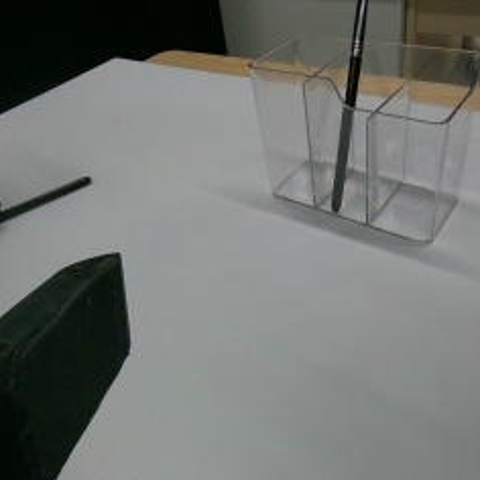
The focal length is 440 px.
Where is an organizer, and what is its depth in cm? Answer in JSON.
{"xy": [411, 153], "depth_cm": 24.4}
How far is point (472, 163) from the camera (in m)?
0.340
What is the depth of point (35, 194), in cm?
39.0
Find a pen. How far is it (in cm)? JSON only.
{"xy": [354, 74], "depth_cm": 28.2}
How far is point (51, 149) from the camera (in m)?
0.453
